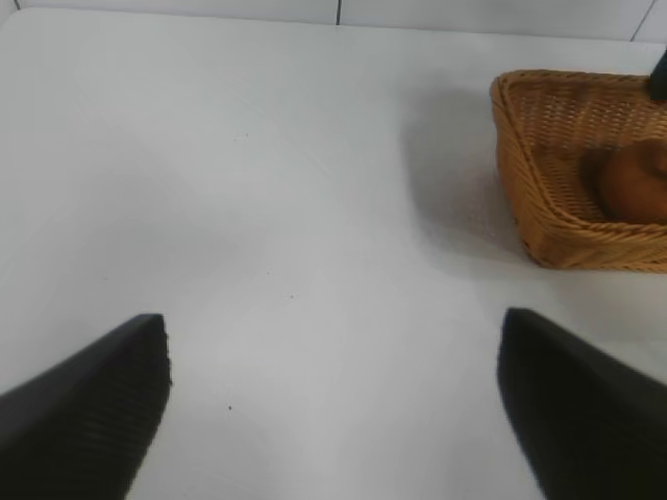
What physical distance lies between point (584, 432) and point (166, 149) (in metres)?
0.491

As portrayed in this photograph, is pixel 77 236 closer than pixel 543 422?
No

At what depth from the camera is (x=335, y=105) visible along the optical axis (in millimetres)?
582

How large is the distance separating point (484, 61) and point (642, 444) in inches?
25.41

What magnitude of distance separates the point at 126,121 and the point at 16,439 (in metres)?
0.519

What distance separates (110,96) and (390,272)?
0.346 m

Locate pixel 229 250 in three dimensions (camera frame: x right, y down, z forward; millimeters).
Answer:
(-93, 12, 452)

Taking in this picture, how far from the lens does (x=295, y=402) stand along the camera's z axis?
0.377 meters

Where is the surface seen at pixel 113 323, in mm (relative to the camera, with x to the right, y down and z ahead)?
(-169, 65, 403)

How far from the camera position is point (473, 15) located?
0.679 m

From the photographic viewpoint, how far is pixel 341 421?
371 mm

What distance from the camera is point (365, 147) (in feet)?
1.787

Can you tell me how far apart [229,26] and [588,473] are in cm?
66.2

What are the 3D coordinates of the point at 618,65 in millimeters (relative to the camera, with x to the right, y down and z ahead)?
(347, -214, 678)

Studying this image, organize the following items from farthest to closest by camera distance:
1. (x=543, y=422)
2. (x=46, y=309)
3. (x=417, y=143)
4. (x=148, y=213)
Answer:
1. (x=417, y=143)
2. (x=148, y=213)
3. (x=46, y=309)
4. (x=543, y=422)

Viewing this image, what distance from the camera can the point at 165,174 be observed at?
1.638 ft

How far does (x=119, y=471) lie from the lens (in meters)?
0.099

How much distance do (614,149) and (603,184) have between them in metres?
0.072

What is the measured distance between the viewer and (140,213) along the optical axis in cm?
46.9

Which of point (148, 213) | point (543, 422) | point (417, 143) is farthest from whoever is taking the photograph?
point (417, 143)

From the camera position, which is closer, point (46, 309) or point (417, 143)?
point (46, 309)

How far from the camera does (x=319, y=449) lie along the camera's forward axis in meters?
0.359
